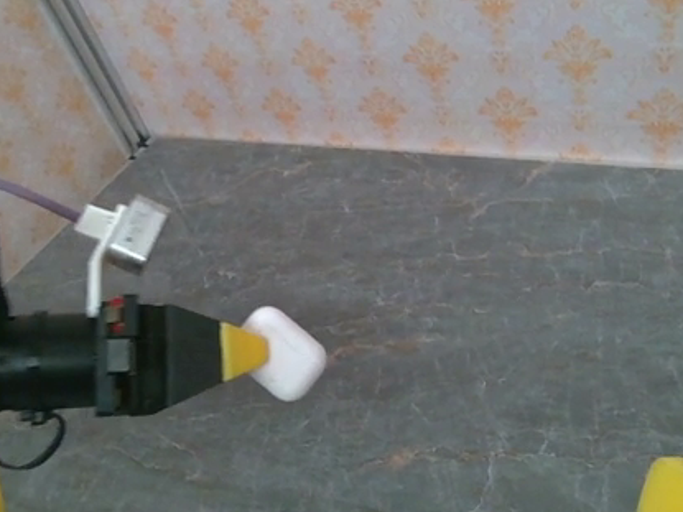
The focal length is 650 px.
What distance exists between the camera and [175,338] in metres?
0.360

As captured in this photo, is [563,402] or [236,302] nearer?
[563,402]

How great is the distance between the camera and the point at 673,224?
537 mm

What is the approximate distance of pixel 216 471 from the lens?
482 millimetres

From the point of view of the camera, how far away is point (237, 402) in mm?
524

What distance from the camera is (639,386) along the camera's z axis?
0.442 metres

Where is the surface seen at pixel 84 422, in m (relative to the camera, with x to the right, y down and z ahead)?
(-0.225, 0.145, 0.555)

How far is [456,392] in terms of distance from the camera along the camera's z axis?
0.477 meters

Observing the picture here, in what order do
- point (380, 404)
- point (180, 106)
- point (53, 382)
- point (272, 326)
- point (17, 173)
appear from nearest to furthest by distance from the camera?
point (53, 382) → point (272, 326) → point (380, 404) → point (17, 173) → point (180, 106)

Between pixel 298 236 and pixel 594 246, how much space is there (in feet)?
0.924

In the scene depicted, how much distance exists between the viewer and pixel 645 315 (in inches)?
18.95

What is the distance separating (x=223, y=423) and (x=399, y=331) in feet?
0.526

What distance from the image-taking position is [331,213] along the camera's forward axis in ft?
2.213

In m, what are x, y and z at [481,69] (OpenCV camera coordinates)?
(0.137, -0.183, 0.636)

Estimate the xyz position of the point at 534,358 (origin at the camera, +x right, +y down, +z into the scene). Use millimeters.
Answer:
(141, 75, 480)

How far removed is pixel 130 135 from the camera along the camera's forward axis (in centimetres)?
95.9

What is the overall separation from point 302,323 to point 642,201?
315mm

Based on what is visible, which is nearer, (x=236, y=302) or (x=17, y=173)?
(x=236, y=302)

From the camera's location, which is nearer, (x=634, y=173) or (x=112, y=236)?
(x=112, y=236)

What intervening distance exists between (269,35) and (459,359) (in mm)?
442

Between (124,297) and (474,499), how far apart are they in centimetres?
25.2

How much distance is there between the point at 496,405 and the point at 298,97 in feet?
1.515

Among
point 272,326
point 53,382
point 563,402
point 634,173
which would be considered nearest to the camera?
point 53,382
